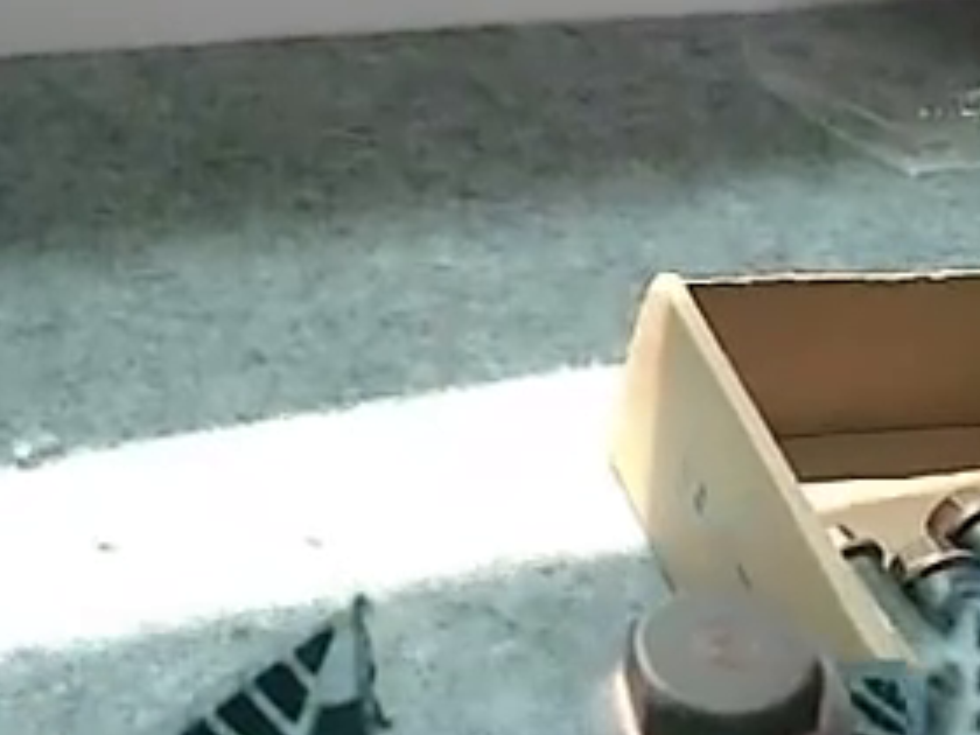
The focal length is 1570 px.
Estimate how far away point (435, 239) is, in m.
0.43
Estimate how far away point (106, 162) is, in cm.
43.6
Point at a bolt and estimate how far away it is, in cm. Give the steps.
Position in the image: (719, 680)
Edges: (624, 684), (824, 684)
Apparent size = 824 − 624 = 200 px
Actual size ≈ 1.6 cm
Depth = focal length × actual size / apparent size = 1570 × 1.6 / 200 = 12.6 cm
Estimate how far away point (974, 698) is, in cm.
10.9
